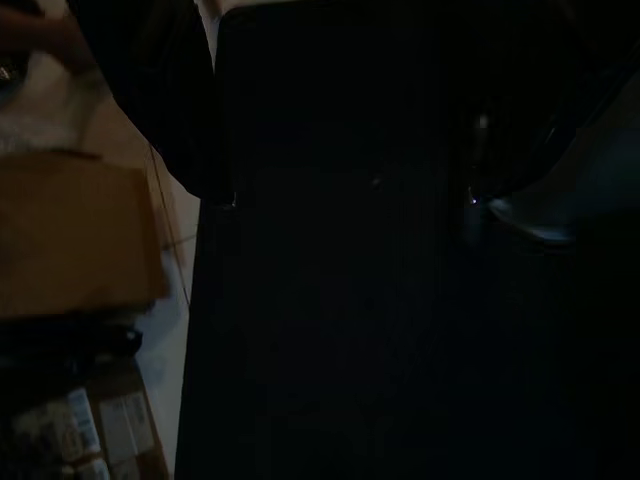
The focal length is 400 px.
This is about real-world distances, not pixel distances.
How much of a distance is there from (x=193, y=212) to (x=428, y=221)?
1.428 feet

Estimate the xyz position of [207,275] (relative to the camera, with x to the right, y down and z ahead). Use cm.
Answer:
(-20.8, 5.5, 73.1)

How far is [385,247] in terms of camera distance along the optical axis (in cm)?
64.8

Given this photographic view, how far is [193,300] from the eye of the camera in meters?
0.730

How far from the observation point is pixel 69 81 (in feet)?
2.810

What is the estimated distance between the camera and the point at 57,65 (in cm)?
87.1

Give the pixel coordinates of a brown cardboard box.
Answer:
[75,235]

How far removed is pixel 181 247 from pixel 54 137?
0.398m

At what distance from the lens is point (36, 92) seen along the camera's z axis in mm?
884

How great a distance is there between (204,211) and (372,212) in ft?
1.052

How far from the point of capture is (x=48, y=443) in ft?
2.019

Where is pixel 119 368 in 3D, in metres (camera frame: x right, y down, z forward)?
(-0.367, 0.224, 0.719)

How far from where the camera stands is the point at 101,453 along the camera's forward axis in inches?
24.02

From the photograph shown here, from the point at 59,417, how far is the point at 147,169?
458 millimetres

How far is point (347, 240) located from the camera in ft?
2.188

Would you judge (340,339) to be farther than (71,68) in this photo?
No

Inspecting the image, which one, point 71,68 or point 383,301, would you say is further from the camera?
point 71,68
